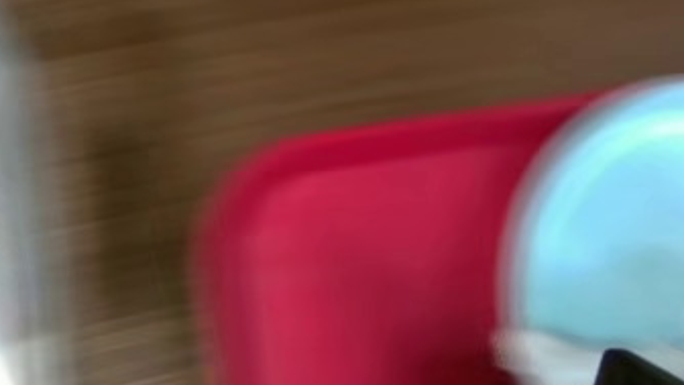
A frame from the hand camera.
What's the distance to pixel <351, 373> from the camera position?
26.7 cm

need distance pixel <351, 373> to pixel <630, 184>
14.1 cm

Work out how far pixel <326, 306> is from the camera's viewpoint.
27.0 cm

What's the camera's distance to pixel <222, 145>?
27.5 cm

